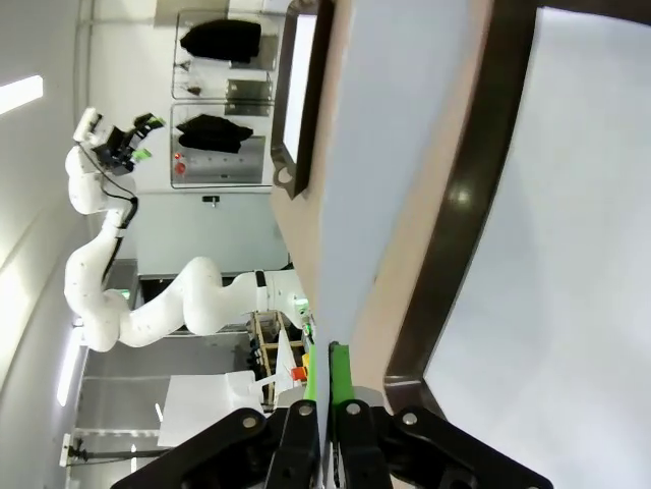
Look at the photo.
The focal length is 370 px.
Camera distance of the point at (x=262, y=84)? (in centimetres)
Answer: 389.8
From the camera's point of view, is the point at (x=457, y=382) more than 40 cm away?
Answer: No.
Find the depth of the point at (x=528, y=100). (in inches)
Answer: 7.1
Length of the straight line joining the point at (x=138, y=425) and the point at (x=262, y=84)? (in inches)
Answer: 154.1
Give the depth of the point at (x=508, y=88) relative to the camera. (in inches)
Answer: 7.4
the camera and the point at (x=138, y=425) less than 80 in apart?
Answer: No.
